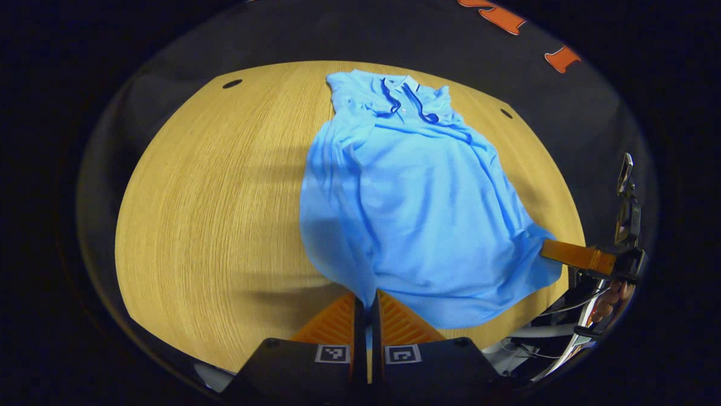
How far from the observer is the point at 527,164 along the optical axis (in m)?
0.321

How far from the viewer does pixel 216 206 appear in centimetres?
18.0

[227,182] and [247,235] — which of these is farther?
[227,182]

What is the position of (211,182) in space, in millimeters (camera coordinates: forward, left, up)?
(194, 194, 34)

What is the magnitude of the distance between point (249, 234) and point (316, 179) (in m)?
0.098

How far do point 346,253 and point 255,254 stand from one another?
91mm

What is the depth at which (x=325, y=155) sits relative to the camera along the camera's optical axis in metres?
0.219

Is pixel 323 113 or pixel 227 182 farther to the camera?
pixel 323 113

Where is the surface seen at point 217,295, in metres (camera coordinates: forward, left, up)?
(0.134, 0.149, -0.104)

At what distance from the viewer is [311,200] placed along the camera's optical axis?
0.193 m

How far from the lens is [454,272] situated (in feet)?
0.558

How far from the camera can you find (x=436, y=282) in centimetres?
16.3

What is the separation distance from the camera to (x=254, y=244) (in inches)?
6.62

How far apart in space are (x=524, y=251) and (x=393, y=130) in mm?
273

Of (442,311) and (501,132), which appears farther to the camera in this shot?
(501,132)

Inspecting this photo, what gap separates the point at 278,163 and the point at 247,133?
10.0cm

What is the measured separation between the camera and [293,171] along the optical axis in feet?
0.708

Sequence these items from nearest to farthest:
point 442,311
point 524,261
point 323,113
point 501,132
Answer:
point 442,311
point 524,261
point 323,113
point 501,132

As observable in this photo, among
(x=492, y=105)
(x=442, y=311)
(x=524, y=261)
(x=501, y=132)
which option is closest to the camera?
(x=442, y=311)

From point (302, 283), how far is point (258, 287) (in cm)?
4.5

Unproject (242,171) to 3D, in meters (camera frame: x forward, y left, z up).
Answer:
(0.207, 0.149, 0.047)

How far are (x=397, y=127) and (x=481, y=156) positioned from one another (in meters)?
0.152

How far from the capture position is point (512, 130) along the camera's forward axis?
399mm
